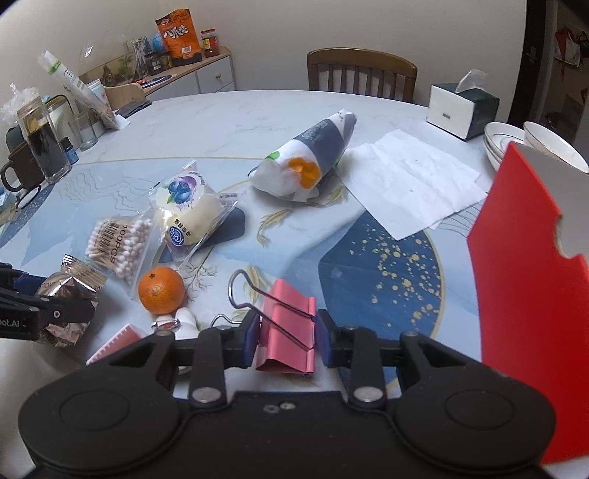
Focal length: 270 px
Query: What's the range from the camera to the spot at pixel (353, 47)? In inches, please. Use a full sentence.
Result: From the look of it, the spot at pixel (353, 47) is 34.4 inches from the camera.
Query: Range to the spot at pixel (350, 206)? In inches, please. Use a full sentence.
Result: Measured from the camera, the spot at pixel (350, 206) is 10.3 inches away.
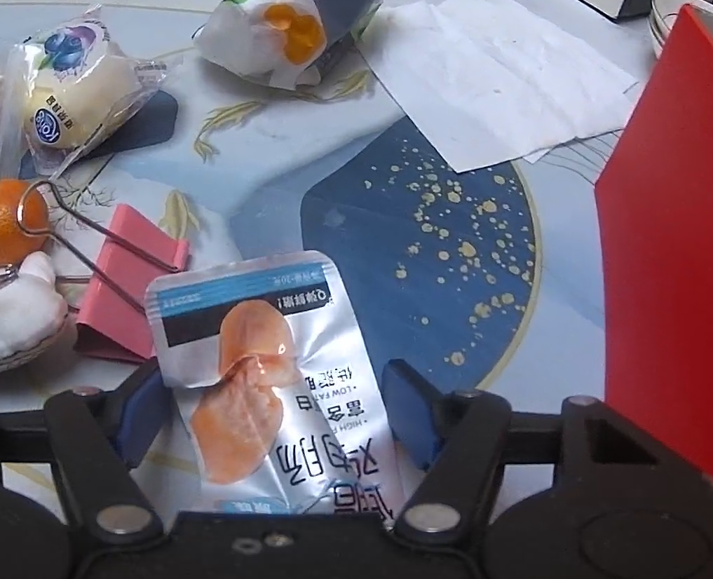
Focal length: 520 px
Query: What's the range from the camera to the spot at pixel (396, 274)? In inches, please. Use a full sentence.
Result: From the look of it, the spot at pixel (396, 274) is 8.0 inches from the camera.
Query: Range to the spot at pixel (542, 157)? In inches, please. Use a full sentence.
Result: Measured from the camera, the spot at pixel (542, 157) is 10.0 inches away.
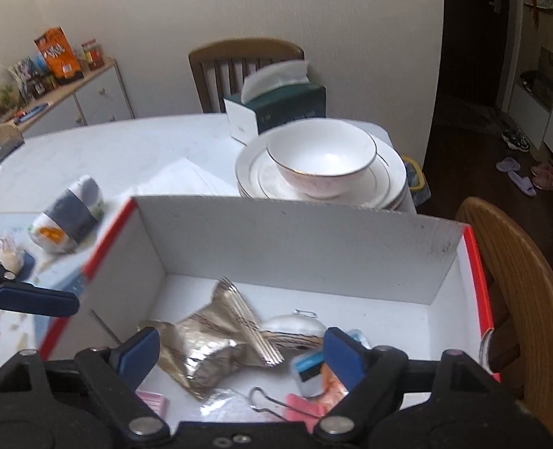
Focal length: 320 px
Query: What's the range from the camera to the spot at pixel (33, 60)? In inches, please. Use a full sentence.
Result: From the look of it, the spot at pixel (33, 60) is 38.8 inches from the camera.
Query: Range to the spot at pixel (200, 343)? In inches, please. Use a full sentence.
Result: Measured from the camera, the spot at pixel (200, 343) is 9.0 inches away.
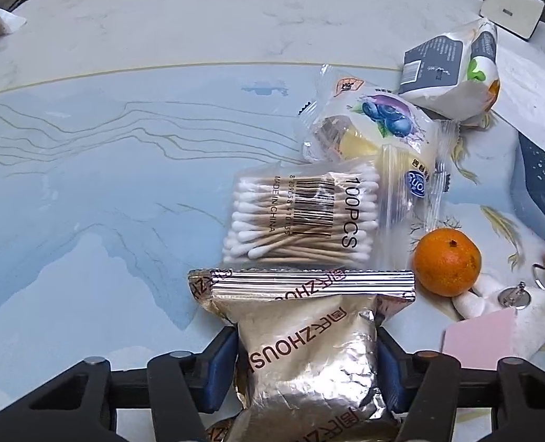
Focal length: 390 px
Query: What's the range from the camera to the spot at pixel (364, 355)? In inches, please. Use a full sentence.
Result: From the look of it, the spot at pixel (364, 355) is 4.8 inches from the camera.
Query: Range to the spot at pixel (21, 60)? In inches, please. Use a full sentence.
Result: Measured from the camera, the spot at pixel (21, 60) is 12.9 inches away.
